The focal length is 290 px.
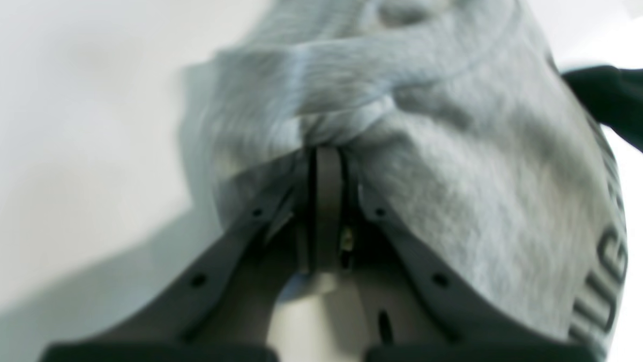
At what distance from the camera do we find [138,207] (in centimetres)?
9.2

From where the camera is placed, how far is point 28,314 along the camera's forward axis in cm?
7.8

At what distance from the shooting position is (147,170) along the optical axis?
0.10 meters

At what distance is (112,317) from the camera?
0.09 m

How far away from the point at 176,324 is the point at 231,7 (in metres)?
0.12

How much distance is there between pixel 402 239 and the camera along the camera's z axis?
2.91 inches

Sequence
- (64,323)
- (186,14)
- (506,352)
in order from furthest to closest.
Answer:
(186,14) > (64,323) > (506,352)

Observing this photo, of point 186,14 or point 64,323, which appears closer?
point 64,323

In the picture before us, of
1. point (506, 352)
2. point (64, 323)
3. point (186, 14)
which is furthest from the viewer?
point (186, 14)

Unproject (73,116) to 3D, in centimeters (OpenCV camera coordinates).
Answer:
(-7.6, -2.0, 8.9)

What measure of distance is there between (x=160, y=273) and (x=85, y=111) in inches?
2.20

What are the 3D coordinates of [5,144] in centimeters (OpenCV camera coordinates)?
(-9.0, -1.0, 8.2)

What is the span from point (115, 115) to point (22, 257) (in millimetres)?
48

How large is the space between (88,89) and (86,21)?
23mm

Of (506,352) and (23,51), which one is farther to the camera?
(23,51)

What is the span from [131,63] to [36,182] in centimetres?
4.6

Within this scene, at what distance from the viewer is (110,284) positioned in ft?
0.28

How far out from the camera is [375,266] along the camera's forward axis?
8.2 centimetres

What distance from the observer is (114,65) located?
0.10 meters

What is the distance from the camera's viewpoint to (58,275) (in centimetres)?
8.2

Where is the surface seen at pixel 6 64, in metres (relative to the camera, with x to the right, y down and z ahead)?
(-0.093, -0.034, 0.085)

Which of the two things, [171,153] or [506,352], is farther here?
[171,153]

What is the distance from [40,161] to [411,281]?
0.351 feet
